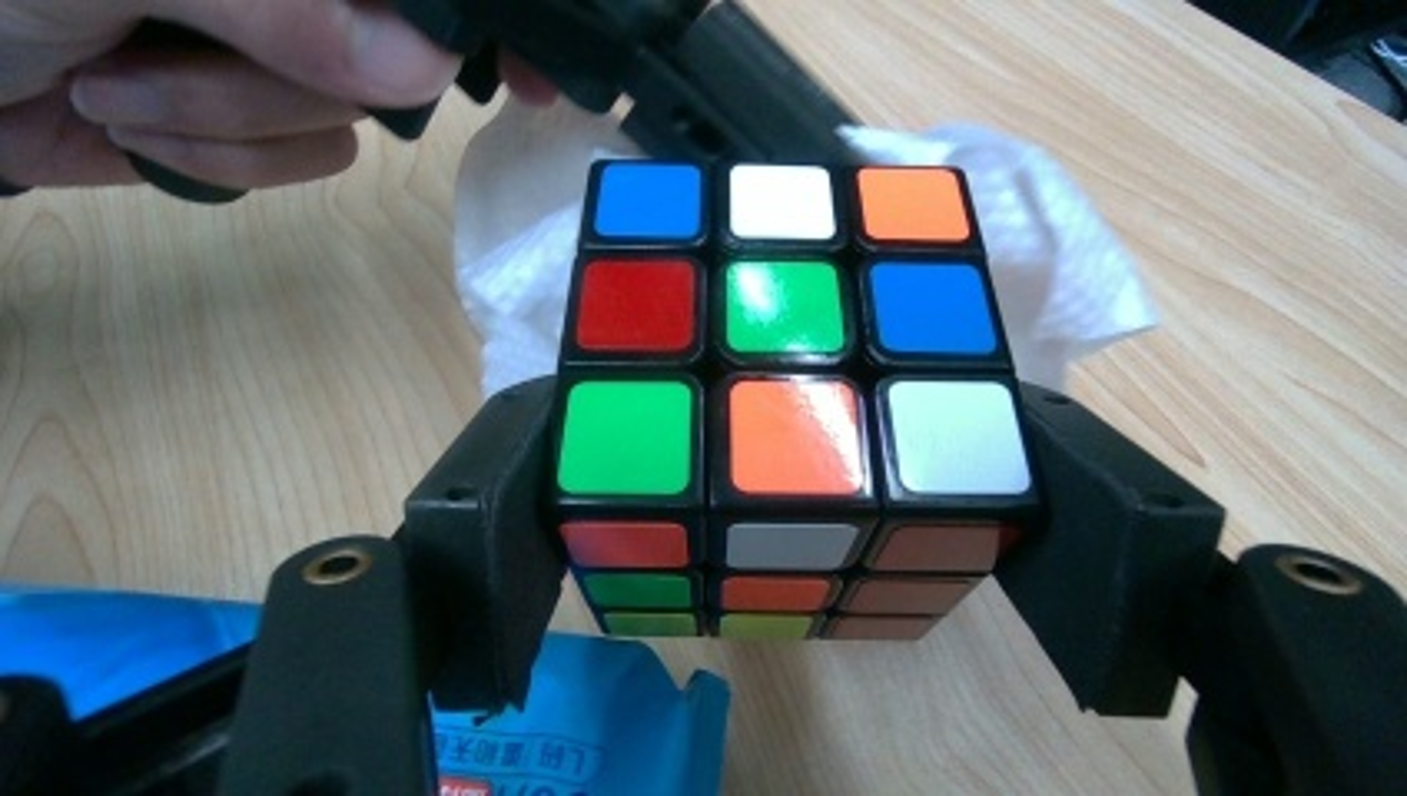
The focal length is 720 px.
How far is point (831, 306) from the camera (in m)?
0.082
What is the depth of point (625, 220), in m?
0.089
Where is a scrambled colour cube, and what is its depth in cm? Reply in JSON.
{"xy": [791, 383], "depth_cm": 7.6}
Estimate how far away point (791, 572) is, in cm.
8.2
